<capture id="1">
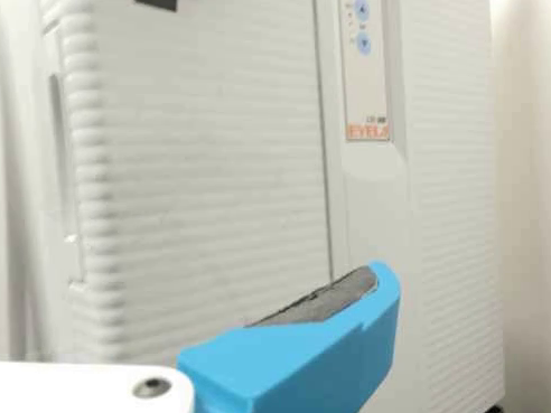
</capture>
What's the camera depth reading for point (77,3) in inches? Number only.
6.0
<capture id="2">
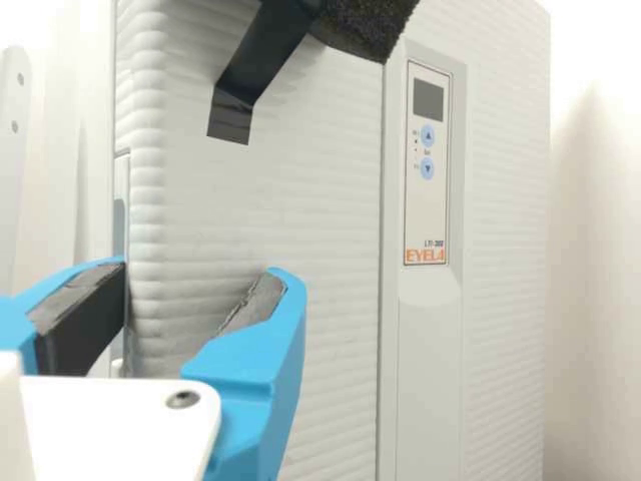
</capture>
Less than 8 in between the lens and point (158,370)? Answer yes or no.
Yes.
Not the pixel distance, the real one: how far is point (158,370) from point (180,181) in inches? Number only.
2.1
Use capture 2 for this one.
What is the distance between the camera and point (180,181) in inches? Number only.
4.8
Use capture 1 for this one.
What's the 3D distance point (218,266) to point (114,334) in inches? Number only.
1.6
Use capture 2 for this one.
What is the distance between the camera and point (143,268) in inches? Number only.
4.7
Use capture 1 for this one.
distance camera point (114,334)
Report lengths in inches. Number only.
6.2
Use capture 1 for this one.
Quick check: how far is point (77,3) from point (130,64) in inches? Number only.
0.8
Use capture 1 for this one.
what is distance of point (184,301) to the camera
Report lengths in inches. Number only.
6.7
